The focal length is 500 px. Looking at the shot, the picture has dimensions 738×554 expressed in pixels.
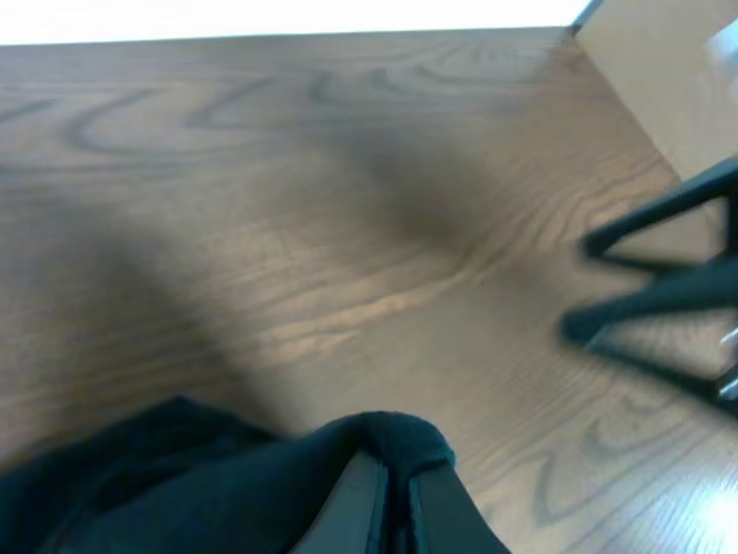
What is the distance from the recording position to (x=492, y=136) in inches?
25.07

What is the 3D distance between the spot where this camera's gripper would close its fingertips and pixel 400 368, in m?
0.347

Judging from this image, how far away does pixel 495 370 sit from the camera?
0.476m

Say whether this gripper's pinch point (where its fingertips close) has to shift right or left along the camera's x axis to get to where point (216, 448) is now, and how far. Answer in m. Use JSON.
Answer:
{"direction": "left", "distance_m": 0.107}

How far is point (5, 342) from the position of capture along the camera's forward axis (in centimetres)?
33.7

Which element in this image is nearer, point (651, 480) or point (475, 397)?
point (475, 397)

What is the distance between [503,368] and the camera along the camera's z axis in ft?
1.573

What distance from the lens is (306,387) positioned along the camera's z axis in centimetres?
40.0

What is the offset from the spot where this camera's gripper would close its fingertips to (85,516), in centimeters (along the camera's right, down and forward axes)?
(-16.9, 10.6, 20.1)

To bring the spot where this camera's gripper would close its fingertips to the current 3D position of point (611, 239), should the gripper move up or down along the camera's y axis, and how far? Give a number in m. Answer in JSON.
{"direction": "up", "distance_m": 0.051}

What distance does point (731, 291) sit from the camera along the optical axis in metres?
0.144

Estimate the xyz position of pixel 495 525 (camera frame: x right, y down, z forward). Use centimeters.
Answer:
(10.5, 20.5, 40.6)

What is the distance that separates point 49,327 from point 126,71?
0.254 m

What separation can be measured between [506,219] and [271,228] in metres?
0.278

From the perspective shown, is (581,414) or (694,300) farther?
(581,414)

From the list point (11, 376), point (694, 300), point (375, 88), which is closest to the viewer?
point (694, 300)

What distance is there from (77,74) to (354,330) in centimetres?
33.2

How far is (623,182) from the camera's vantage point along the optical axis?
708mm

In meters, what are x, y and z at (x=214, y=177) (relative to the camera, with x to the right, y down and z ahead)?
(-0.138, -0.089, 0.454)

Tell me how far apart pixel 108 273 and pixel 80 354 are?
6.5 centimetres

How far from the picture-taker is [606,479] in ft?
1.536

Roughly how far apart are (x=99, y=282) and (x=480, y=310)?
1.107 ft

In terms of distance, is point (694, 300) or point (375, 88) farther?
point (375, 88)

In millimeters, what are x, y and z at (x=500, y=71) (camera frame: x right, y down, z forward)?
(190, -296, 711)

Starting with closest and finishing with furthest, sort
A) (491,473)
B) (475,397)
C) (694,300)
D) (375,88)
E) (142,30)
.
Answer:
(694,300) < (491,473) < (475,397) < (142,30) < (375,88)

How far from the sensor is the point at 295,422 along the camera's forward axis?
384 mm

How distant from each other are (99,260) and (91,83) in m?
0.176
